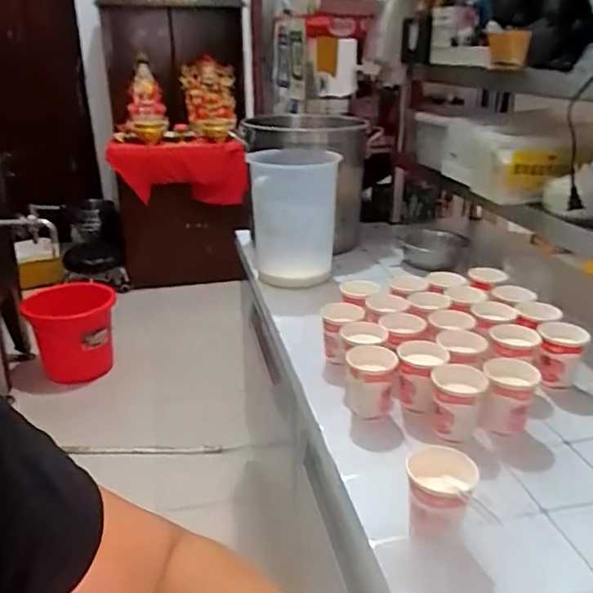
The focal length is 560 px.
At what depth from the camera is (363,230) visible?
151.7 cm

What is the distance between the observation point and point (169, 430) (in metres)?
2.18

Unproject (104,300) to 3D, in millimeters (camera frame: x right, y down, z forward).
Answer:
(-808, 19, 2368)

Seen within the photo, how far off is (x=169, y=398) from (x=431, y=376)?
70.10 inches

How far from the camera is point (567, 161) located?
921 mm

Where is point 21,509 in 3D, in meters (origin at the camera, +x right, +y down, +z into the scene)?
(-0.117, 0.091, 0.240)

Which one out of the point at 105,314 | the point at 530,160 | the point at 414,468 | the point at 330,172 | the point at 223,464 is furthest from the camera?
the point at 105,314

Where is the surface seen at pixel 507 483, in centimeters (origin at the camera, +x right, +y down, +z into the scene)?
(24.8, 21.9, 66.2)

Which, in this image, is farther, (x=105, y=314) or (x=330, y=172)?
(x=105, y=314)

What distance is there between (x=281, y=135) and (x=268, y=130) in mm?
32

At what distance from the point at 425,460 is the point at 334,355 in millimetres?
323

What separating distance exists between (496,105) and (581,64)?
1.993 feet

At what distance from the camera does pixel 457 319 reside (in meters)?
0.88

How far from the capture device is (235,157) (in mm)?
2743

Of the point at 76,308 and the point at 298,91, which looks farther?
the point at 76,308

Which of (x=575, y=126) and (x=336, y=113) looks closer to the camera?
(x=575, y=126)

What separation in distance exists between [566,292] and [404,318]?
1.137ft

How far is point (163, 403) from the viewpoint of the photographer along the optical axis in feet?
7.57

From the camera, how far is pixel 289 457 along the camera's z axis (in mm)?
1854

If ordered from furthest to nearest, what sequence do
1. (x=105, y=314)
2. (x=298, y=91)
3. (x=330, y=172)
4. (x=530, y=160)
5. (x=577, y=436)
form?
(x=105, y=314)
(x=298, y=91)
(x=330, y=172)
(x=530, y=160)
(x=577, y=436)

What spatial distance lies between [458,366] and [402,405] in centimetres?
10.0

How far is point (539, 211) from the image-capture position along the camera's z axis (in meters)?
0.94

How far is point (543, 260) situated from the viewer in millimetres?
981
